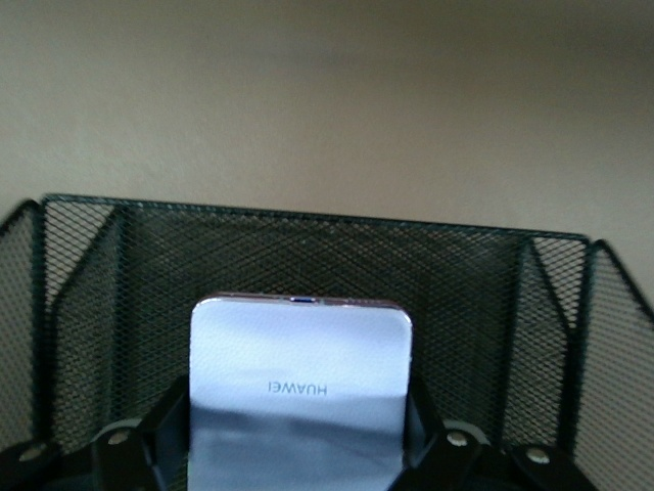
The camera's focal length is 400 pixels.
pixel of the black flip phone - not found
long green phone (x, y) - not found
